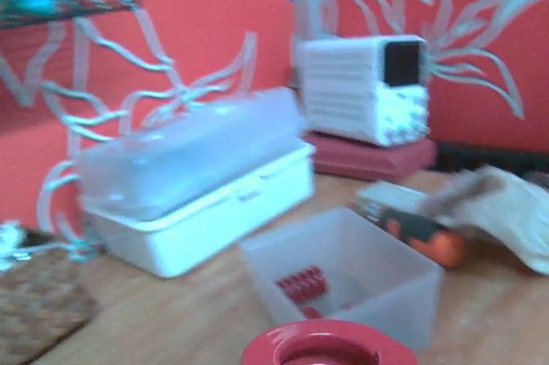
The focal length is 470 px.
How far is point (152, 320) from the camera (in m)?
0.441
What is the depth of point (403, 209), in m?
0.542
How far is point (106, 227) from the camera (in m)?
0.520
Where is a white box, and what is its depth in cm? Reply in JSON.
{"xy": [167, 246], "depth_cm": 48.0}
